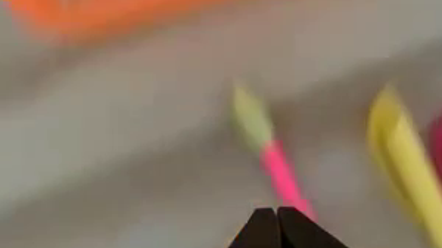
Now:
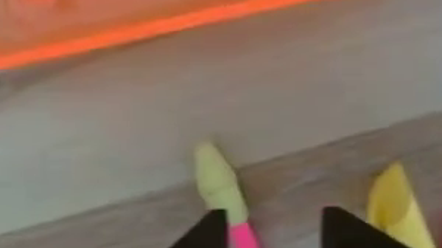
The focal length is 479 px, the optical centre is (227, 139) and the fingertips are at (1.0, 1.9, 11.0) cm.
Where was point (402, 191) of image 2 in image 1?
[393, 109]
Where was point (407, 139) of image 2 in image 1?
[396, 66]
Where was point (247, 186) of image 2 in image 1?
[276, 115]
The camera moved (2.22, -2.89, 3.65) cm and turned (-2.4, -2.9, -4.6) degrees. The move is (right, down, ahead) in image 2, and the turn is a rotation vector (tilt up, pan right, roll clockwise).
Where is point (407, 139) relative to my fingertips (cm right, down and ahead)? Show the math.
In image 1: (396, 66)
Lens distortion: small
Without the rotation = (396, 66) rotated by (2.4, 2.9, 4.6) degrees = (431, 59)
Shift in y = 59 - 139 = -80 px
Pixels from centre = 59 - 139 = -80 px
Depth = (focal length × move down - pixels from centre × move ahead) / shift = (479 × (-2.89) - (-80) × 3.65) / (-80) = (-1384.31 - (-292)) / (-80) = -1092.31 / (-80) = 13.7 cm
Right of the camera = (x - centre x) × depth / focal length = (407 - 227) × 13.7 / 479 = 5.1 cm
Down from the camera = (y - centre y) × depth / focal length = (139 - 139) × 13.7 / 479 = 0.0 cm
From the fingertips = (right, down, depth) - fingertips = (5.1, 0.0, 13.7) - (1.0, 1.9, 11.0) = (4.1, -1.9, 2.7) cm
Between the fingers? no
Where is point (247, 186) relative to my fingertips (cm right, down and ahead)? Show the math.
In image 1: (276, 115)
Lens distortion: small
Without the rotation = (276, 115) rotated by (2.4, 2.9, 4.6) degrees = (303, 100)
Shift in y = 100 - 186 = -86 px
Pixels from centre = 100 - 139 = -39 px
Depth = (focal length × move down - pixels from centre × move ahead) / shift = (479 × (-2.89) - (-39) × 3.65) / (-86) = (-1384.31 - (-142.35)) / (-86) = -1241.96 / (-86) = 14.4 cm
Right of the camera = (x - centre x) × depth / focal length = (247 - 227) × 14.4 / 479 = 0.6 cm
Down from the camera = (y - centre y) × depth / focal length = (186 - 139) × 14.4 / 479 = 1.4 cm
From the fingertips = (right, down, depth) - fingertips = (0.6, 1.4, 14.4) - (1.0, 1.9, 11.0) = (-0.4, -0.5, 3.4) cm
Between the fingers? no
